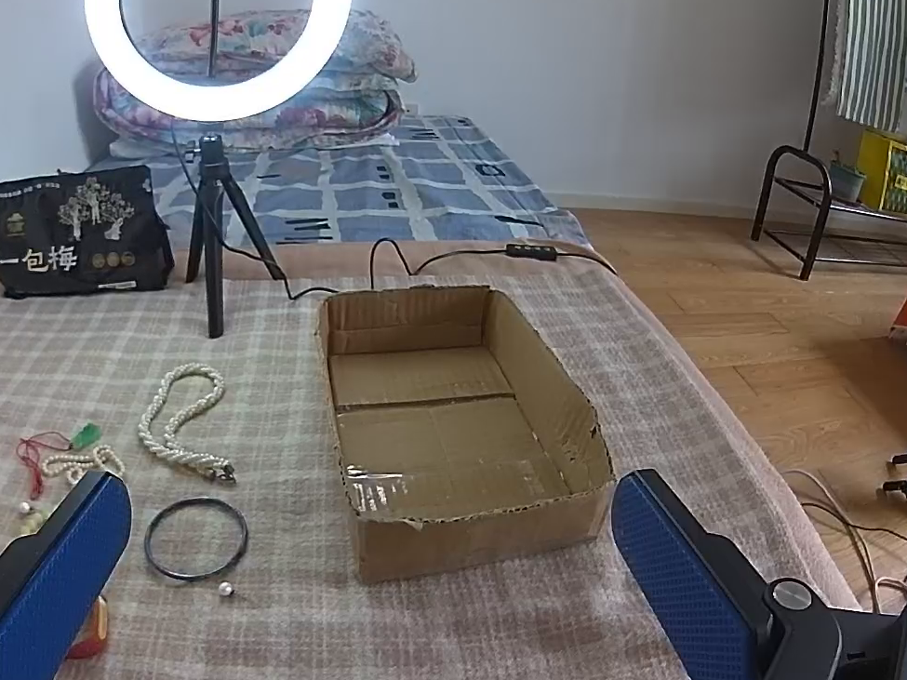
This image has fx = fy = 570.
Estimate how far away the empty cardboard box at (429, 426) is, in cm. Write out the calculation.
Actual size ≈ 18.9 cm
Opposite edges: (337, 442), (590, 400)
Apparent size = √((590 - 337)² + (442 - 400)²) = 256 px
Distance from the camera = focal length · actual size / apparent size = 570 · 18.9 / 256 = 42.1 cm
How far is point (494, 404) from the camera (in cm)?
46.2
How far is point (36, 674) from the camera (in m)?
0.06
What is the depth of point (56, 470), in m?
0.39
